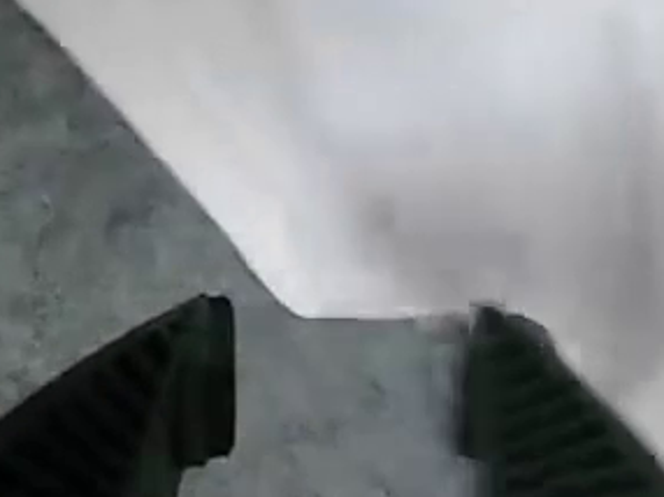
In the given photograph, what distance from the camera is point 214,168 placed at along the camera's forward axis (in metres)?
0.17

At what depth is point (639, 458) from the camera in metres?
0.10

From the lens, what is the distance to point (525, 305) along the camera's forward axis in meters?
0.18

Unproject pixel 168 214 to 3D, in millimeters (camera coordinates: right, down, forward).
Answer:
(-27, -6, 173)

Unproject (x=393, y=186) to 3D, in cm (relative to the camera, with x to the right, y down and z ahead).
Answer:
(1.0, -1.0, 17.1)

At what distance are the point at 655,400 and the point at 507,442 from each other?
10.0 cm

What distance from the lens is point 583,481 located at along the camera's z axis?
10.2cm

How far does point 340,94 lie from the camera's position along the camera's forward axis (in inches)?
6.35

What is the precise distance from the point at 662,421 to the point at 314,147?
0.285 ft

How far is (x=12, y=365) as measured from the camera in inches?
7.57

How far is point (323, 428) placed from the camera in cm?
20.2

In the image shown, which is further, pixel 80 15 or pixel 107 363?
pixel 80 15

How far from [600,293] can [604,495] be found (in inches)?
3.48

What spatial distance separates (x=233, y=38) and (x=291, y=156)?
22 mm

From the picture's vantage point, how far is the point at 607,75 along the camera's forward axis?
0.16 metres

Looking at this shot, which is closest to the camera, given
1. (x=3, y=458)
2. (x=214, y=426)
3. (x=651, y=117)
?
(x=3, y=458)

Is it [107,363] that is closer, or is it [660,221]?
[107,363]

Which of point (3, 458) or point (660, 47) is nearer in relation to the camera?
point (3, 458)

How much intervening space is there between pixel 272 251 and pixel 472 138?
3.9 cm

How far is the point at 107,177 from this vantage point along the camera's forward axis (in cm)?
16.9

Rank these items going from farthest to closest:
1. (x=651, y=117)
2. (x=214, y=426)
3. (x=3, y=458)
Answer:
(x=651, y=117), (x=214, y=426), (x=3, y=458)

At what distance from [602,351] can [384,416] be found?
4.1 centimetres

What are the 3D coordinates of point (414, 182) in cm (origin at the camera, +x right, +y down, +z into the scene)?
(1.3, -1.1, 17.0)
